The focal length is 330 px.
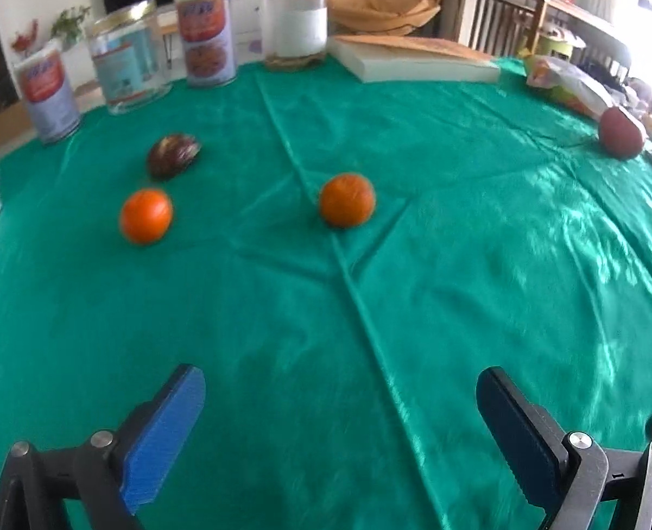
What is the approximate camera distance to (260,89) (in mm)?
319

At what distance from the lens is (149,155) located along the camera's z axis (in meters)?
0.22

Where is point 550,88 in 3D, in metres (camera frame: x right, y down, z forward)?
(0.309, -0.249, 0.340)

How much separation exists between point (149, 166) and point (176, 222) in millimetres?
62

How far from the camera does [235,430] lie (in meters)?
0.12

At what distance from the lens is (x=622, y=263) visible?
17.5cm

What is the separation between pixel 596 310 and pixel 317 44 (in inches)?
15.37

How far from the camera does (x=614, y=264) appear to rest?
0.17 m

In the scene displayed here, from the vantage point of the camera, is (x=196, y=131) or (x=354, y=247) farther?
(x=196, y=131)

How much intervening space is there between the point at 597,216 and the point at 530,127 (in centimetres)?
13.5

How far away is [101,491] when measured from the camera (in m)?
0.04

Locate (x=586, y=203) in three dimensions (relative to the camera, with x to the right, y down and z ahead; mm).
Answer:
(214, -52, 212)

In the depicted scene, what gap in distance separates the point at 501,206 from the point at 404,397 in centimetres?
15.0

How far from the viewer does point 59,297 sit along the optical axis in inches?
6.31

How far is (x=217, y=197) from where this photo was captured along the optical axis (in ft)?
0.69

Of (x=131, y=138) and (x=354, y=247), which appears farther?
(x=131, y=138)

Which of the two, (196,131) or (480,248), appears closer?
(480,248)

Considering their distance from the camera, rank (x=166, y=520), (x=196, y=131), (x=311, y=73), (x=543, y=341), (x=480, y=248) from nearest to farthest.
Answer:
(x=166, y=520) → (x=543, y=341) → (x=480, y=248) → (x=196, y=131) → (x=311, y=73)

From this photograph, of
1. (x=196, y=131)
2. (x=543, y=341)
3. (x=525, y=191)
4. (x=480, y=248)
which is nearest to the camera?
(x=543, y=341)

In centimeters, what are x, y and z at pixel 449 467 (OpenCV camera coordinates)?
(4.9, 8.2, 11.1)

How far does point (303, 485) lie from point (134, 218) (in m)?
0.16

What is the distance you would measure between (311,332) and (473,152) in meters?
0.20

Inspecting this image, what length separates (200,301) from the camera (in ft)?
0.53
